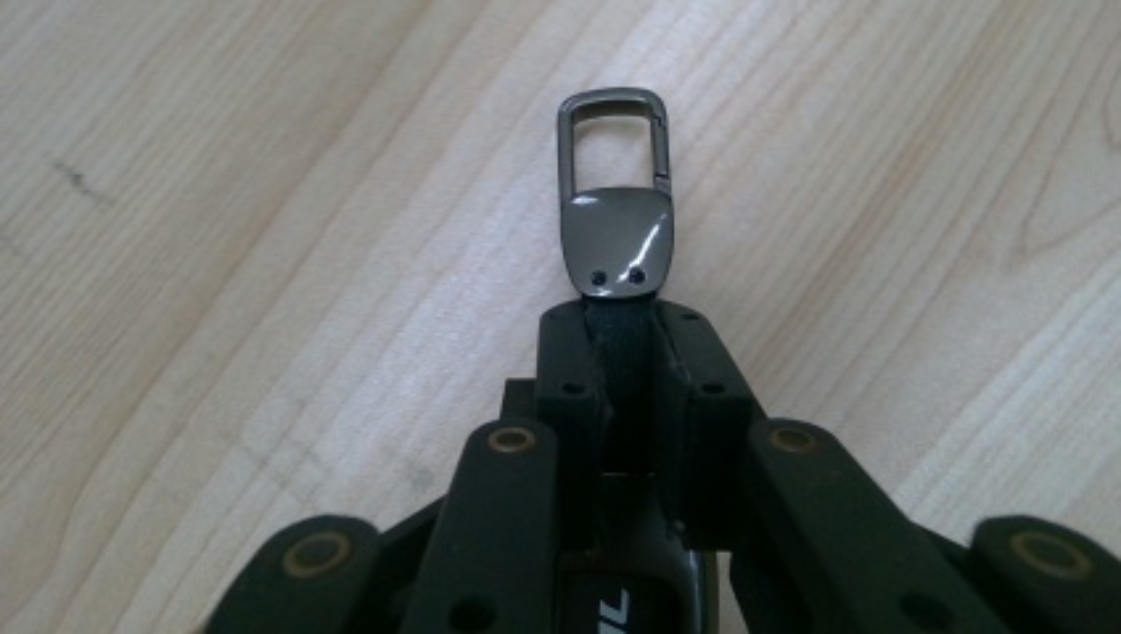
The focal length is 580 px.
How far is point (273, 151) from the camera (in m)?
0.124
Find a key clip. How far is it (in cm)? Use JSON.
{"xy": [617, 217], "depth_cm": 9.3}
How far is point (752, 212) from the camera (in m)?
0.120
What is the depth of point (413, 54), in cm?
12.3
